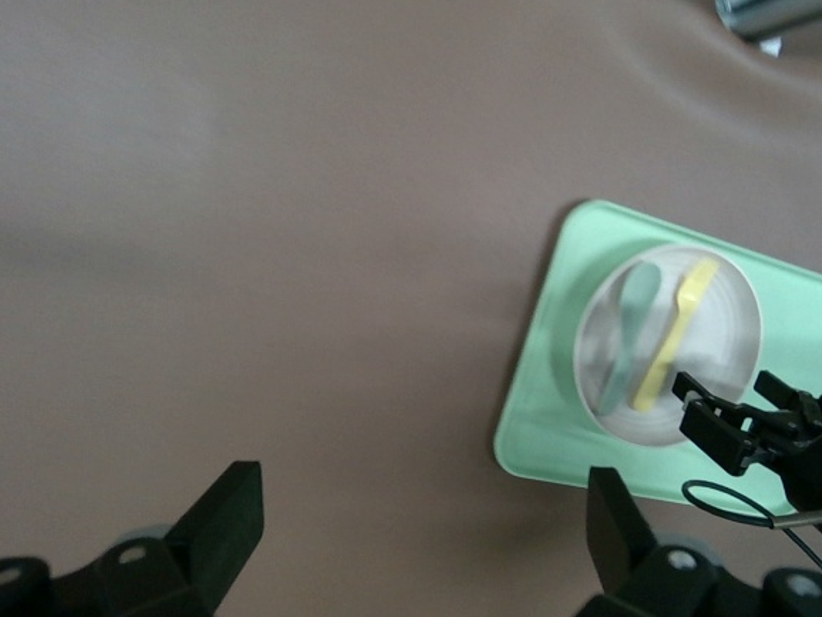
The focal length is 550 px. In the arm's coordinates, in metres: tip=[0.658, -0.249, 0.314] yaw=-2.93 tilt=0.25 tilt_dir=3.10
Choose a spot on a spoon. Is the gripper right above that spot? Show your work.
Spoon: pixel (644, 278)
Going straight down, the gripper lands at: (360, 309)
Gap right in the image ≈ 0.255 m
Gap up in the image ≈ 0.018 m
Image right, in the arm's axes = (cos(yaw), sin(yaw)) = (cos(-2.93), sin(-2.93)) = (-0.978, -0.210)
Image up, in the arm's axes = (-sin(yaw), cos(yaw)) = (0.210, -0.978)
Move = gap right · image right + gap up · image up = 0.255 · (-0.978, -0.210) + 0.018 · (0.210, -0.978) = (-0.246, -0.071) m
Goal = tip + move = (0.658, -0.249) + (-0.246, -0.071) = (0.412, -0.320) m
Length of the move = √((-0.246)² + (-0.071)²) = 0.256 m
Lined up (within 0.02 m)? 0.256 ≥ 0.02, so no
